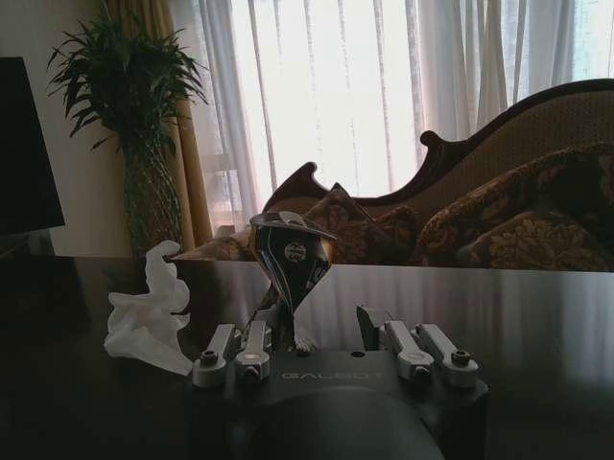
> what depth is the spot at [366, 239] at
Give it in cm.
133.6 cm
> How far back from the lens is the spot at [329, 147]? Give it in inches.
90.8 in
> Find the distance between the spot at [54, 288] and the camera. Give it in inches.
19.4 in
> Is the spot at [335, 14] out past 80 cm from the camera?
Yes
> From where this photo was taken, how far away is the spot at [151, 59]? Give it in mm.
1816 mm
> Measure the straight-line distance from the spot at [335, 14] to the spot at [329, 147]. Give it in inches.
29.0 in
